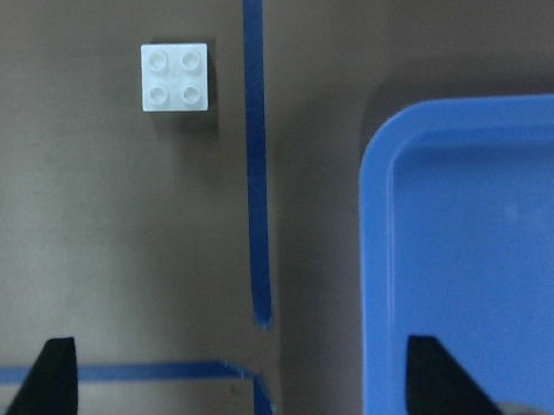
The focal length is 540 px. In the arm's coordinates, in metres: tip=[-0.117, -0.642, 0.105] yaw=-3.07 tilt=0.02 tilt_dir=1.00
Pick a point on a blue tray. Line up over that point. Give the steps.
Blue tray: at (467, 181)
Spot straight below the gripper: (228, 234)
Gap right in the image ≈ 0.117 m
Gap up in the image ≈ 0.028 m
Image right, in the arm's axes = (cos(yaw), sin(yaw)) = (cos(-3.07), sin(-3.07)) = (-0.997, -0.072)
Image up, in the arm's axes = (-sin(yaw), cos(yaw)) = (0.072, -0.997)
Move = gap right × image right + gap up × image up = 0.117 × (-0.997, -0.072) + 0.028 × (0.072, -0.997) = (-0.115, -0.036) m
New position = tip + move = (-0.117, -0.642) + (-0.115, -0.036) = (-0.232, -0.678) m
Length of the move = √((-0.115)² + (-0.036)²) = 0.121 m
Lined up to begin with (within 0.02 m)? 0.121 ≥ 0.02, so no
